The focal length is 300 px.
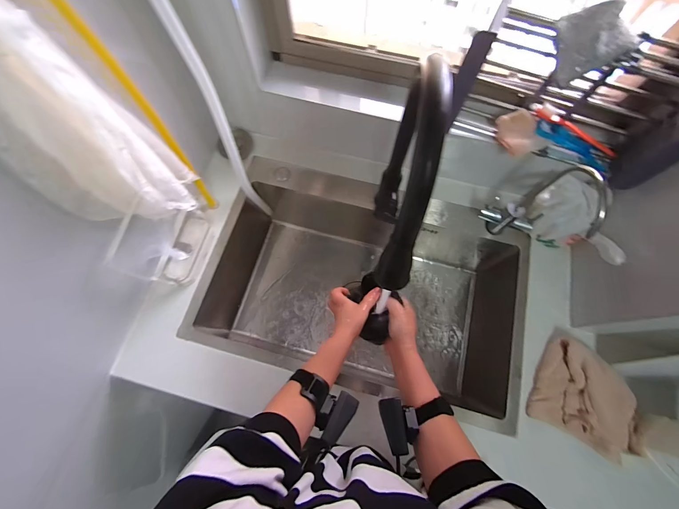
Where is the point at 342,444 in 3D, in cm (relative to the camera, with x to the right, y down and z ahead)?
(0.5, 31.1, 48.9)

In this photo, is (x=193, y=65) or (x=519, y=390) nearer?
(x=193, y=65)

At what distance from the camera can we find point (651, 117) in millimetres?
474

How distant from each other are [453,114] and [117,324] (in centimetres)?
70.7

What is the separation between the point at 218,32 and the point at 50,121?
11.79 inches

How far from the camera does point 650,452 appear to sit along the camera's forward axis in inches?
17.21

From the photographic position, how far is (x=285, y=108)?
24.30 inches

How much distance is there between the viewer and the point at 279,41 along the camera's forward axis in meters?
0.558

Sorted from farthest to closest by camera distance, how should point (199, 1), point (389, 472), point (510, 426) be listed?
point (510, 426) → point (199, 1) → point (389, 472)

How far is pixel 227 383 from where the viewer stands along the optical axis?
1.761 feet

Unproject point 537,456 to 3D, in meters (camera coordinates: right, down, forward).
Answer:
(0.395, 0.405, 0.597)

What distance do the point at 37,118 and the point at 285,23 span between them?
41.5 centimetres

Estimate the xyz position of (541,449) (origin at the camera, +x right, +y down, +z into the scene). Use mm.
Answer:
(402, 388, 593)

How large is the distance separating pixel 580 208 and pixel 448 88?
44.2cm

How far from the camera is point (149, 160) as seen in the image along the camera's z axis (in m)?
0.415

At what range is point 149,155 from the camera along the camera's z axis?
416 mm

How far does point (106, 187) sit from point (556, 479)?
91.1cm

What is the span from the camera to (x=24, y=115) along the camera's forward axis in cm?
29.1

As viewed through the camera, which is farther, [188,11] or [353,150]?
[353,150]

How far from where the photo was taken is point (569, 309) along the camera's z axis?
0.585 meters

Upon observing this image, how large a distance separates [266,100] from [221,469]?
61.0 cm

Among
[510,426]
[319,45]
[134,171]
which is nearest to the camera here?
[134,171]

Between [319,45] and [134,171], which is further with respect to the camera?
[319,45]
